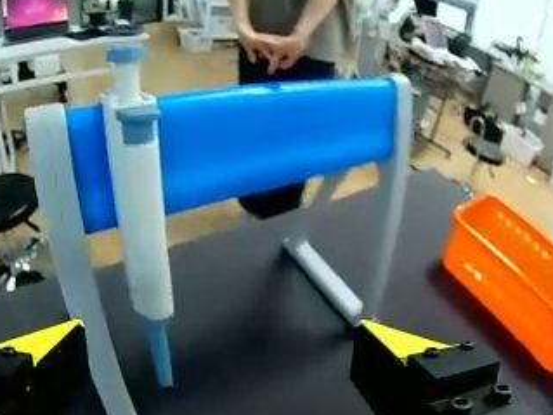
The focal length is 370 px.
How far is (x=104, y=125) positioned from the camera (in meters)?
0.16

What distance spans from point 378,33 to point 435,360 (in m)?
2.95

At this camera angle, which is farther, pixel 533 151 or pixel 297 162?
pixel 533 151

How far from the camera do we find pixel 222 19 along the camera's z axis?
407.9 cm

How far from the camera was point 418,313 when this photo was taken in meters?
0.45

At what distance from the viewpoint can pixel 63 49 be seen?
1.25 metres

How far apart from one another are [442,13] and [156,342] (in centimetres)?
599.3

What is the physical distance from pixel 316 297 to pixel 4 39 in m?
1.85

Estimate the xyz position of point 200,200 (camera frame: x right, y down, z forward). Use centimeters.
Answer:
(-4.6, -0.4, 22.1)

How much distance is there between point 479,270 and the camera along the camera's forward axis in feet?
1.54

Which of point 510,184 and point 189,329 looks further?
point 510,184

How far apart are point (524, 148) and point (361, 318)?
3401 mm

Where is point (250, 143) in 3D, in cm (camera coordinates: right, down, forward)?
(-1.6, -4.0, 22.9)

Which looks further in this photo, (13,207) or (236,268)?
(13,207)

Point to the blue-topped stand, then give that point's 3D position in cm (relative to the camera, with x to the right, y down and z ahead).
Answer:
[253, 138], at (-1.4, -4.3, 22.8)

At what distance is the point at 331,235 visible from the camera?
1.779 ft

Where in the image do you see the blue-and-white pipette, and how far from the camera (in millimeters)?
(137,217), 170 millimeters

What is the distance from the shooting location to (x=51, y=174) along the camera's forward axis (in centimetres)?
15.6

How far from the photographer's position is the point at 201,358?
13.82 inches
